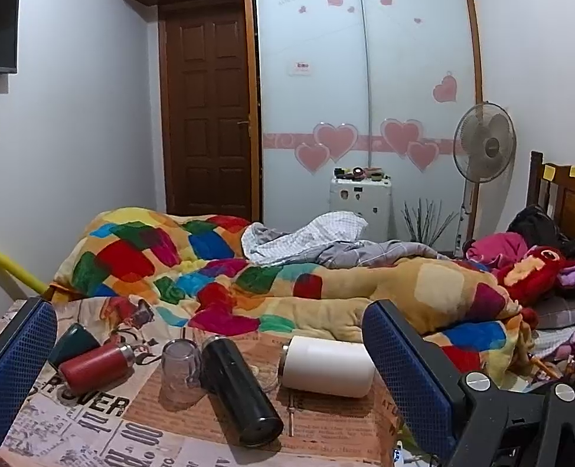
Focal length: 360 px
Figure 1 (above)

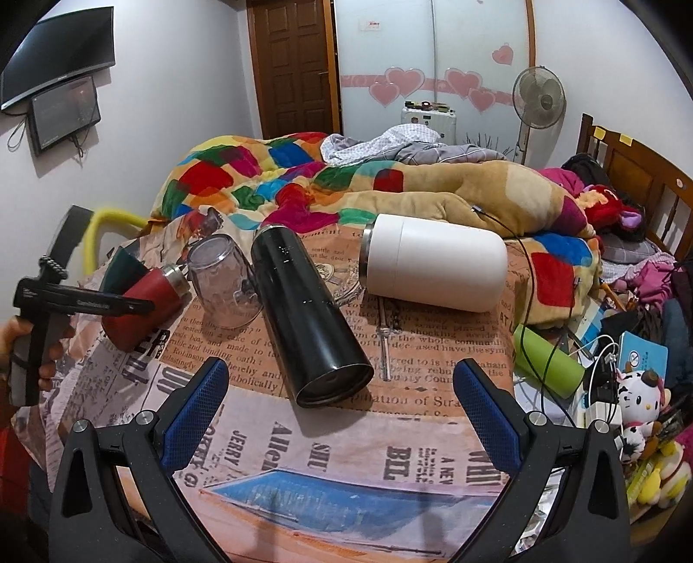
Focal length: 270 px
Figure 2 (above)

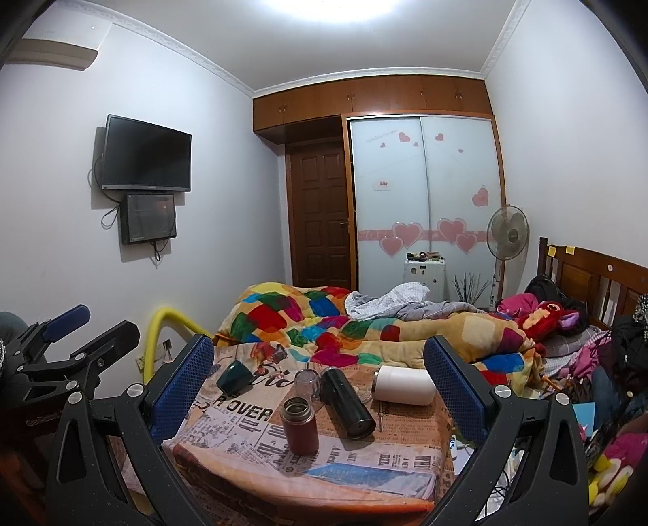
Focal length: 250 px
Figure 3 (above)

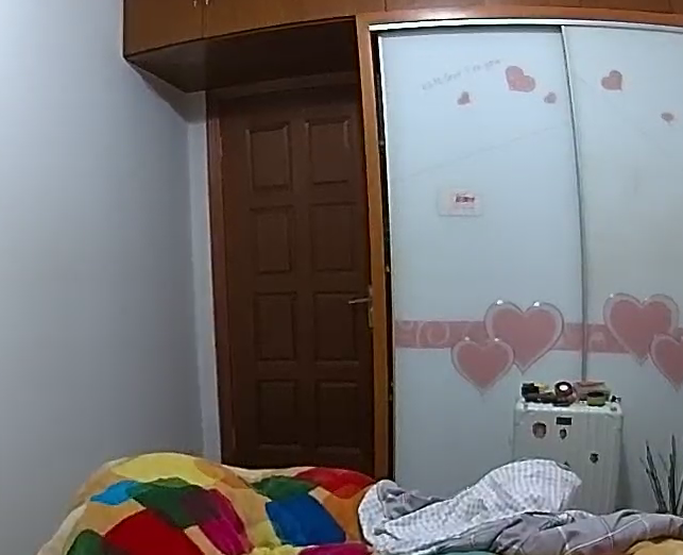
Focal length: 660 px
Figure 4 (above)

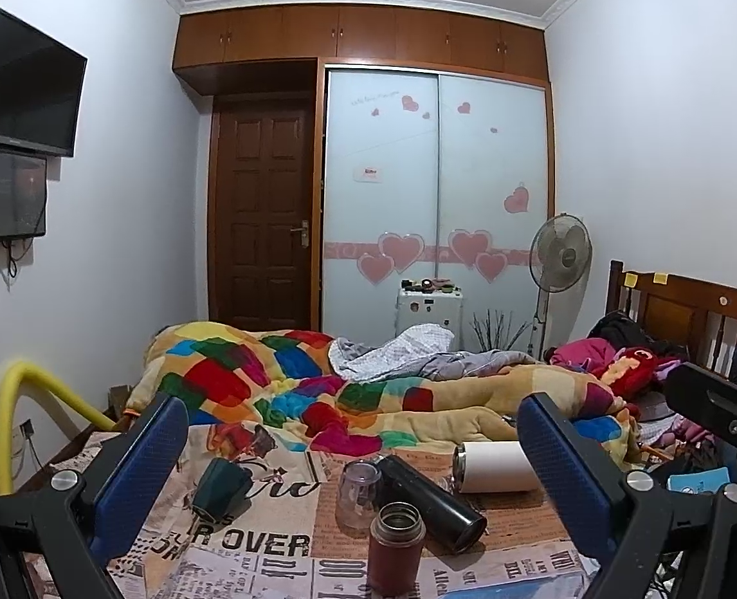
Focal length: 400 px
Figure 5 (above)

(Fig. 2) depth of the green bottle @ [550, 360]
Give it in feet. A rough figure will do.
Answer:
1 foot
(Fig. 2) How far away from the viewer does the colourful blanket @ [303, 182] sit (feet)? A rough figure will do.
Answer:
2 feet
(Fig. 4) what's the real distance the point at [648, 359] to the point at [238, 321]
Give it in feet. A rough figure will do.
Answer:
6 feet
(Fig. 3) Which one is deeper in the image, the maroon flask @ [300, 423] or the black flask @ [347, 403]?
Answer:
the black flask
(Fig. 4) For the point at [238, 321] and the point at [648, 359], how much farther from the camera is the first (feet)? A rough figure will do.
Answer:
3 feet
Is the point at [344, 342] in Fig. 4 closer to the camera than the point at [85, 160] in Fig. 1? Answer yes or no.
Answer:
no
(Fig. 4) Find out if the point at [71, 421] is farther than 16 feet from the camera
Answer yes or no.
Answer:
no
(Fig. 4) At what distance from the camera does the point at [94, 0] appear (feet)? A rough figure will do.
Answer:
8 feet
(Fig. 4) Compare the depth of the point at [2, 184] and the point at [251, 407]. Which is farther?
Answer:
the point at [251, 407]
